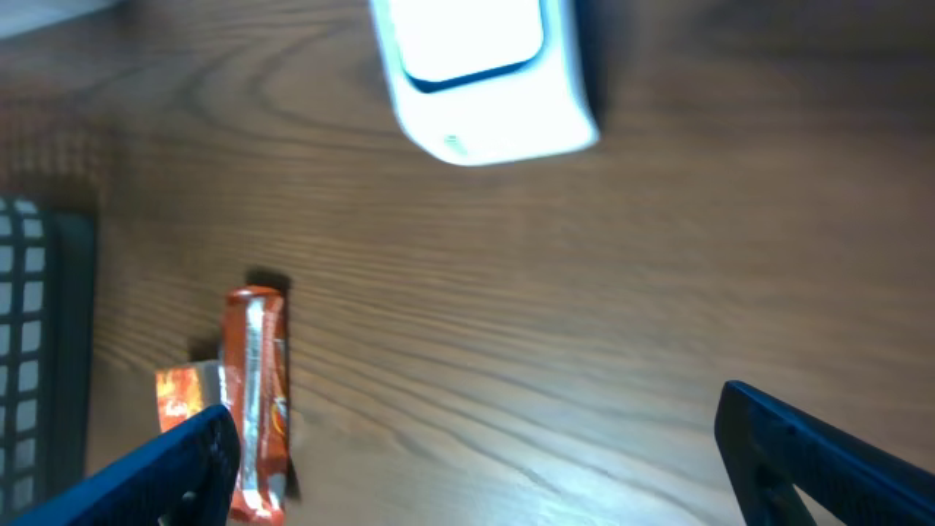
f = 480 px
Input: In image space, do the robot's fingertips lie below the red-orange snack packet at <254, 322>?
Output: yes
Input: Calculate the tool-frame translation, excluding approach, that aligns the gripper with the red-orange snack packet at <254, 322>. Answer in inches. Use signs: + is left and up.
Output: [6.0, -4.4]
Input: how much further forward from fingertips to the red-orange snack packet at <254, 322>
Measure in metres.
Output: 0.220
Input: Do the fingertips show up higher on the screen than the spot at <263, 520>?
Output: yes
